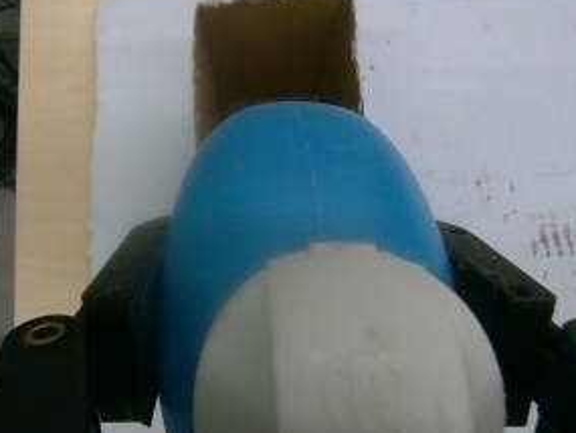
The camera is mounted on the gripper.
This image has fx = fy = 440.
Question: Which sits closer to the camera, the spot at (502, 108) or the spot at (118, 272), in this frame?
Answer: spot at (118, 272)

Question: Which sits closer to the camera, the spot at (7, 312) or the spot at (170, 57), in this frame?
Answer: spot at (170, 57)

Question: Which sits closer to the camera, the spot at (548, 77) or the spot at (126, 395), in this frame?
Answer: spot at (126, 395)

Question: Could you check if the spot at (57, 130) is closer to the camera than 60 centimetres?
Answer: yes

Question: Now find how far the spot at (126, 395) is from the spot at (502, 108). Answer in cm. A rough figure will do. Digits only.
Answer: 45

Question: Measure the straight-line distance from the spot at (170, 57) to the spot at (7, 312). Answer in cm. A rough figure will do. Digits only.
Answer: 94

